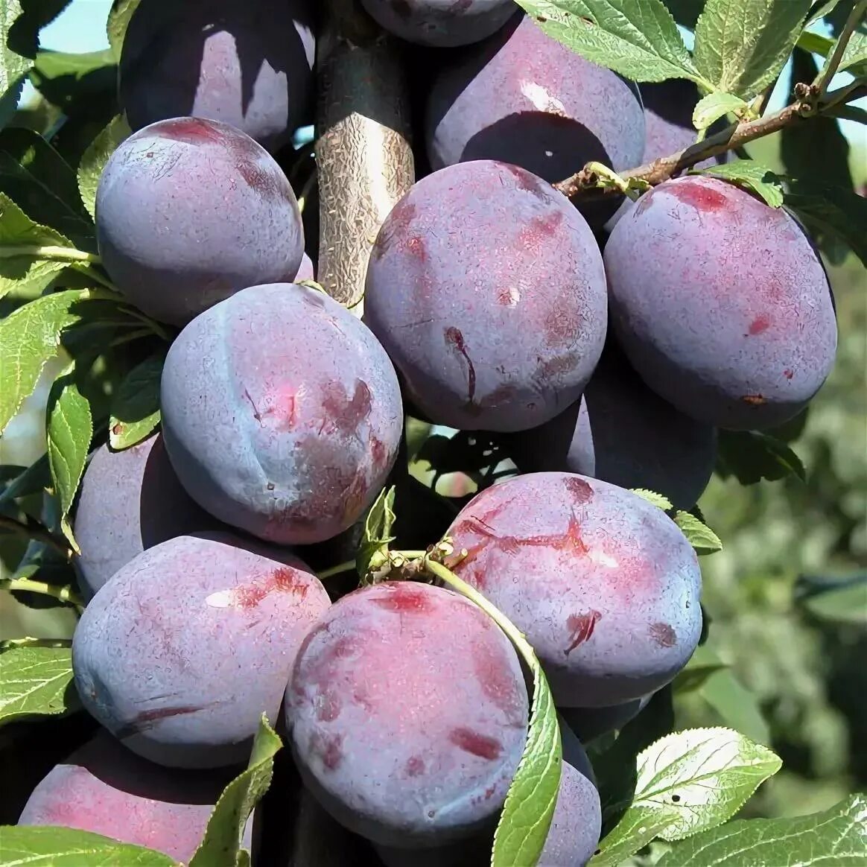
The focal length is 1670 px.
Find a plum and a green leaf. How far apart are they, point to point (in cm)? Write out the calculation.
Plum: pixel (407, 713), depth ≈ 31.1 cm
Green leaf: pixel (68, 444), depth ≈ 36.1 cm
Difference across the image ≈ 9.0 cm
Depth difference = 36.1 − 31.1 = 5.0 cm
Total distance = √(difference across the image² + depth difference²) = √(9.0² + 5.0²) = 10.3 cm
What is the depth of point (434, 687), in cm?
31.4
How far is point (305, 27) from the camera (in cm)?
39.5
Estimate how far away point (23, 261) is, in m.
0.37
